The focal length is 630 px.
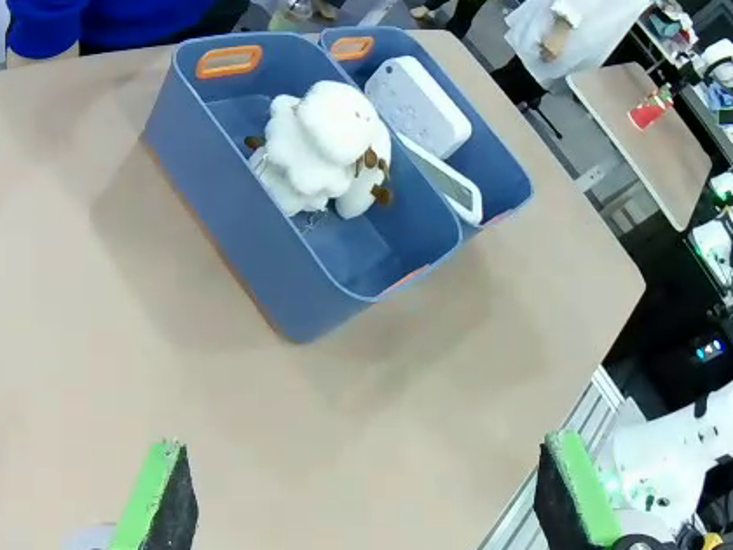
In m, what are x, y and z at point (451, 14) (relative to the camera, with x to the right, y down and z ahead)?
(0.470, -1.449, 3.311)

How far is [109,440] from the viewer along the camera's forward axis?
39.6cm

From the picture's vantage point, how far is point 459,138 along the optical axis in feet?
2.466

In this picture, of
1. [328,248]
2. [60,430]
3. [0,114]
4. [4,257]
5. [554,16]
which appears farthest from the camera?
[554,16]

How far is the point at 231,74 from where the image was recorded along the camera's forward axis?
59.5cm

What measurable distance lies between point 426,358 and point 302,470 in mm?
198

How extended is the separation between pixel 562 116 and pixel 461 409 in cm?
379.9

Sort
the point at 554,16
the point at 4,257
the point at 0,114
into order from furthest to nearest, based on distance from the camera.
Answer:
1. the point at 554,16
2. the point at 0,114
3. the point at 4,257

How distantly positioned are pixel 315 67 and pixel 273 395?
34.5 centimetres

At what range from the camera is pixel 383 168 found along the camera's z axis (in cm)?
58.7

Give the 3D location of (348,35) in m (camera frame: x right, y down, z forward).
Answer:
(-0.021, -0.279, 0.703)

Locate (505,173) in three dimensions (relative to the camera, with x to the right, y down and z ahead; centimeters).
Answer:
(17.3, -12.7, 77.4)

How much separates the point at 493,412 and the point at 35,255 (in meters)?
0.463

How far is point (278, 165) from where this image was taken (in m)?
0.531

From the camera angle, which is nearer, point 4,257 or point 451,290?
point 4,257

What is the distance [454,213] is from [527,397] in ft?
0.776

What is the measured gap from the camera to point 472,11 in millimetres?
3191

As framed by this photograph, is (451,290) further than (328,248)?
Yes

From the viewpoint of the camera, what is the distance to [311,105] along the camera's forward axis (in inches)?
20.12

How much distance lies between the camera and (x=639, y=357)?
9.307 ft

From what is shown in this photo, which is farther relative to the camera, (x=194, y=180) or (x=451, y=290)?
(x=451, y=290)

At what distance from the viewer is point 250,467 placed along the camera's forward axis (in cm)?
45.2

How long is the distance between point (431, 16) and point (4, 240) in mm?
3263
